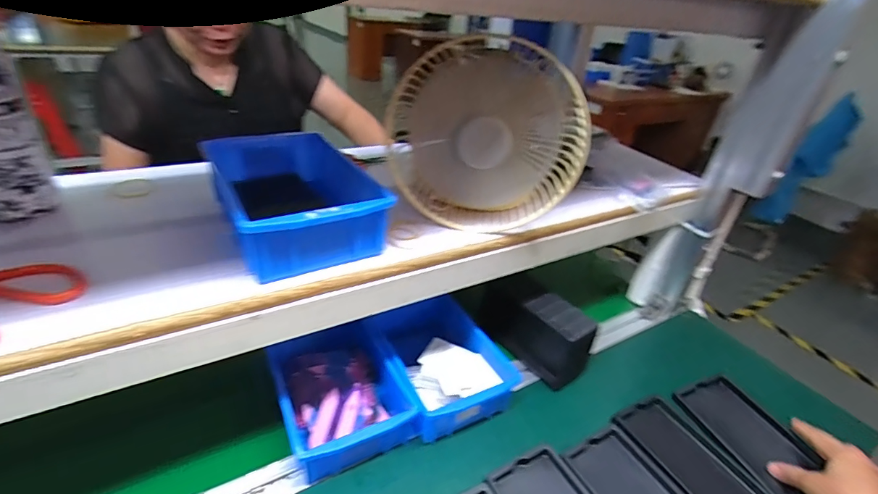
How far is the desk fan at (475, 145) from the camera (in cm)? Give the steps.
Edge pixels: (384, 126), (591, 126)
True span ≈ 22.2 cm
Apparent span = 591 − 384 = 207 px
Focal length ≈ 430 px
Distance = focal length × true span ÷ apparent span = 430 × 22.2 ÷ 207 = 46.1 cm
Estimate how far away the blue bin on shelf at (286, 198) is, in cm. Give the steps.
Edge pixels: (217, 199), (397, 199)
True span ≈ 18.2 cm
Apparent span = 397 − 217 = 180 px
Distance = focal length × true span ÷ apparent span = 430 × 18.2 ÷ 180 = 43.5 cm
